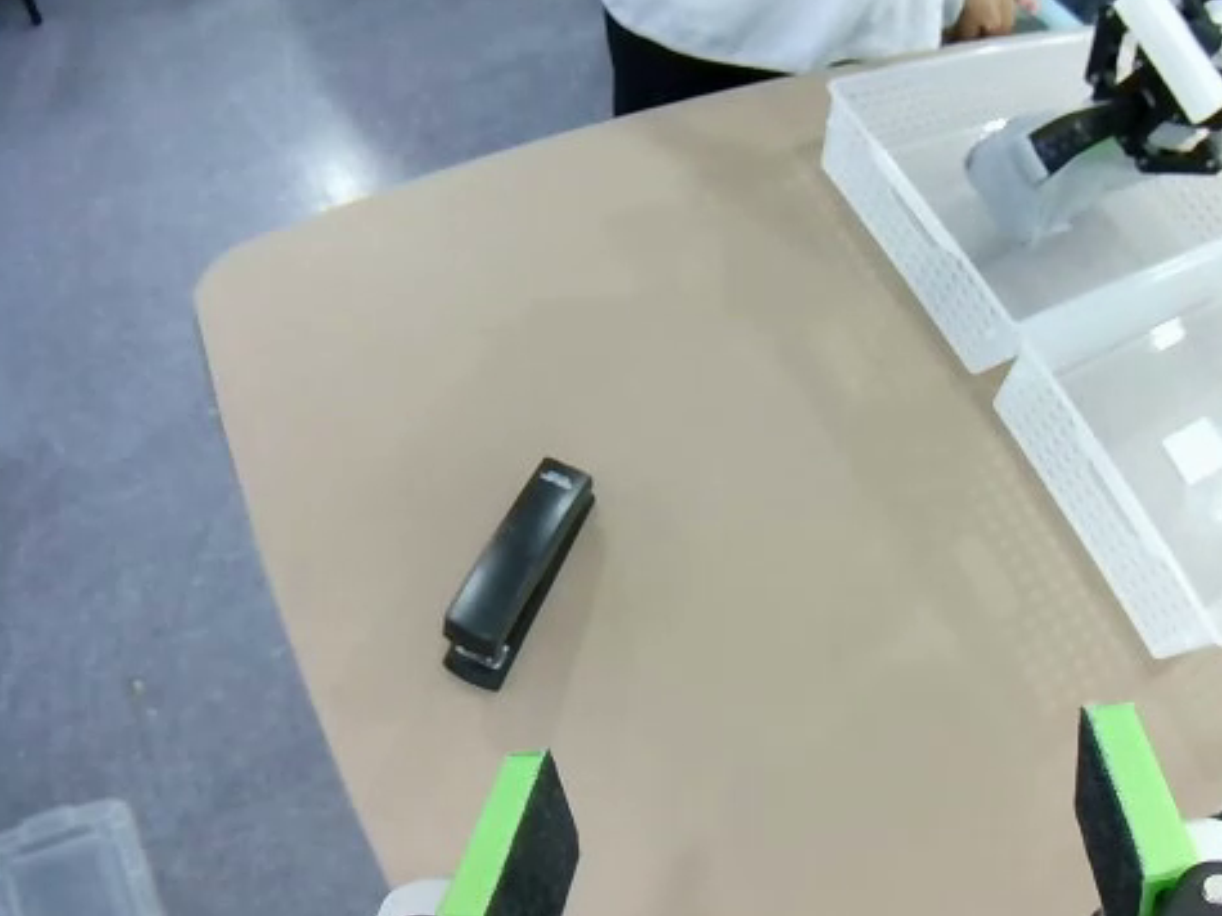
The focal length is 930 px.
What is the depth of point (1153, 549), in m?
0.476
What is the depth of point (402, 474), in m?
0.501
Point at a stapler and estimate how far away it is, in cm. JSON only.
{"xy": [523, 575], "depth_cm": 43.5}
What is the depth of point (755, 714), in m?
0.479
